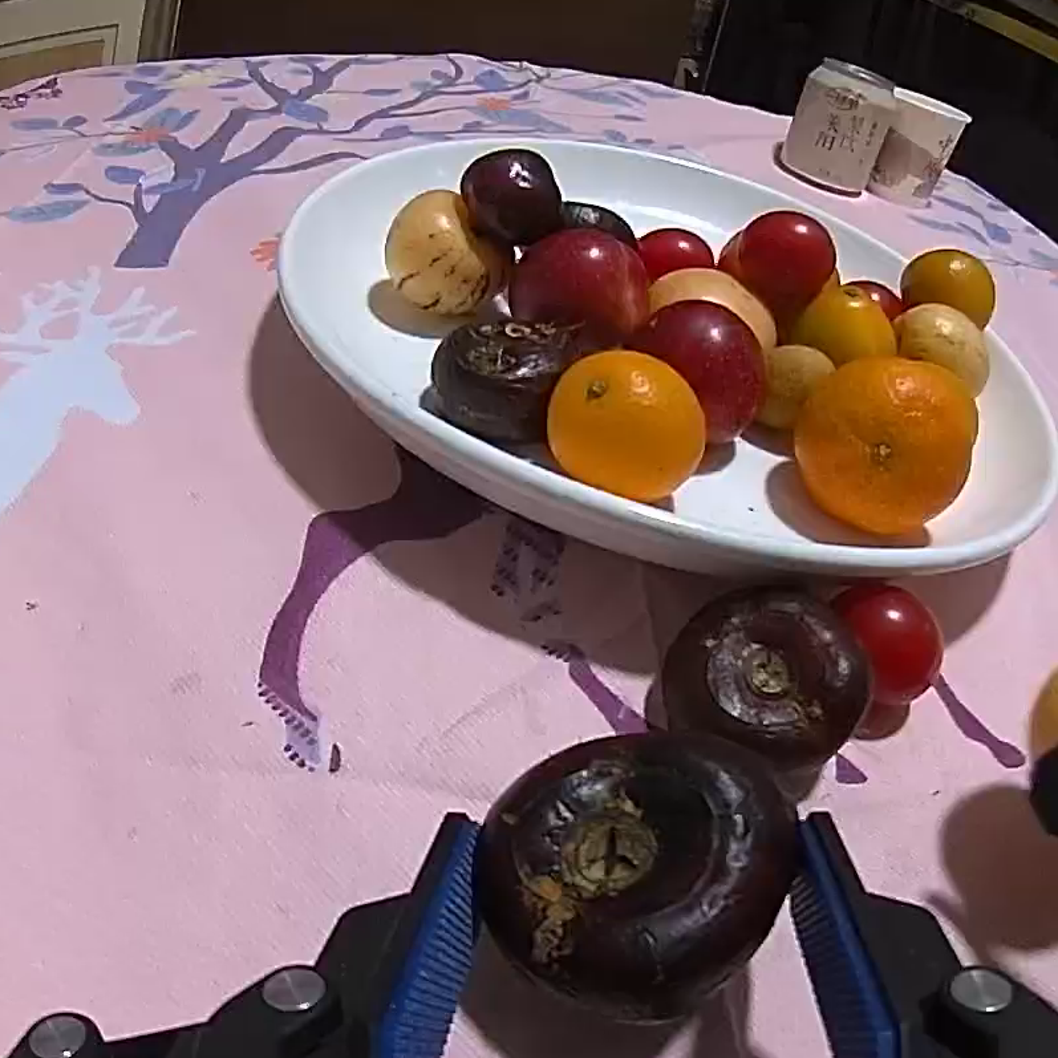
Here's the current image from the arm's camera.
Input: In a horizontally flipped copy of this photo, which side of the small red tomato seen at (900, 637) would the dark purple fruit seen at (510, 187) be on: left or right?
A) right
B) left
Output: A
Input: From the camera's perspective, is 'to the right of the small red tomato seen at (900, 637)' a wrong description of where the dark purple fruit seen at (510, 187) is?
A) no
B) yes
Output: B
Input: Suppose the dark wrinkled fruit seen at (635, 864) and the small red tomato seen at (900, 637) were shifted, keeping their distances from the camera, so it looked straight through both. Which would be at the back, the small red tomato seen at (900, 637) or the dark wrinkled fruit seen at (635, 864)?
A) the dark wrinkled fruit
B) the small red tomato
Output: B
